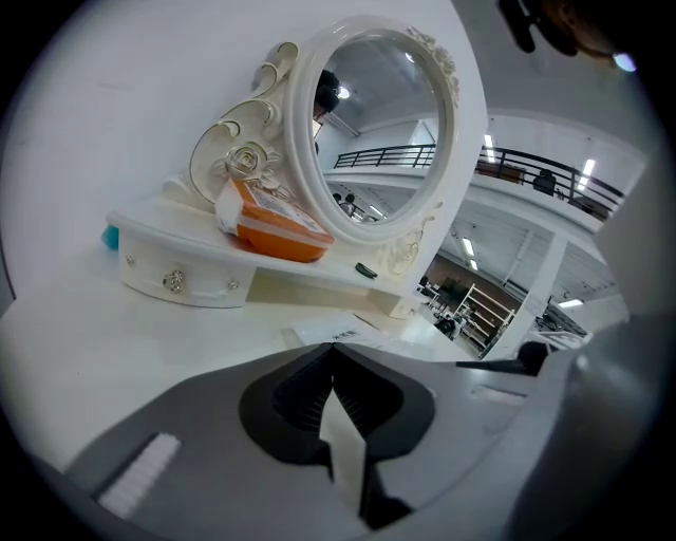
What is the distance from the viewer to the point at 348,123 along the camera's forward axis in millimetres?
4186

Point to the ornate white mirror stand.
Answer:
(376, 115)

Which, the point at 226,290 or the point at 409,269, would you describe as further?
the point at 409,269

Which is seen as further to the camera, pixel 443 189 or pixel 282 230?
pixel 443 189

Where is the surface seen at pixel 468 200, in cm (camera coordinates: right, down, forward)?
(217.9, -111.8, 199.4)

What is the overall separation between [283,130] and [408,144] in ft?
15.11

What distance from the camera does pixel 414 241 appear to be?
51.5cm

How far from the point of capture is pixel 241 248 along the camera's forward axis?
15.9 centimetres

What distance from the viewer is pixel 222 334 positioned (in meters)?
0.16

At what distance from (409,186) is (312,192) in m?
3.43

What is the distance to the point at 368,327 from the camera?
0.34 m

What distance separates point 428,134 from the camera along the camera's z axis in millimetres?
2831

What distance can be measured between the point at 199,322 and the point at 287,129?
0.995 feet

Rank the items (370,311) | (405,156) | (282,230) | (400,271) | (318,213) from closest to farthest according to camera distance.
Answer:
(282,230)
(318,213)
(370,311)
(400,271)
(405,156)

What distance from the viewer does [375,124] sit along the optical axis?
375.9 centimetres

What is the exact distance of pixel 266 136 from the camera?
19.8 cm

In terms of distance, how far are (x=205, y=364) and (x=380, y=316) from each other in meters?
0.41

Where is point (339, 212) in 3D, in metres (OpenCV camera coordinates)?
(0.013, -0.117, 0.319)
